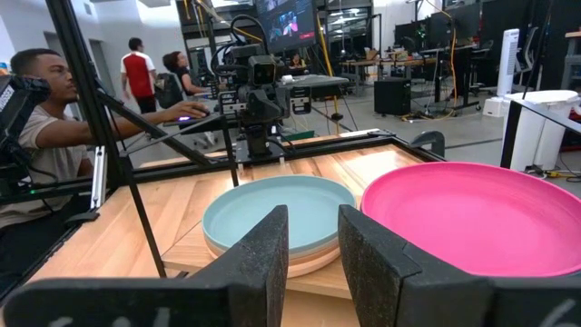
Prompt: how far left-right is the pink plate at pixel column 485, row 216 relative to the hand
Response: From here, 18.9 centimeters right.

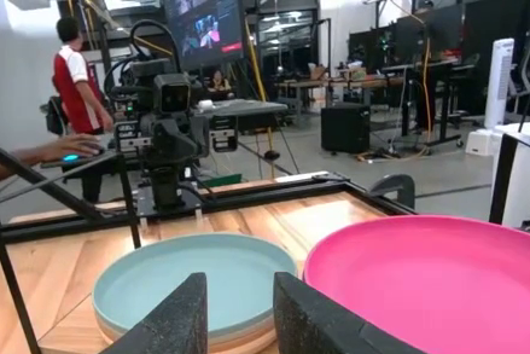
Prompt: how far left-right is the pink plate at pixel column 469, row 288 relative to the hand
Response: From here, 19.6 centimeters right.

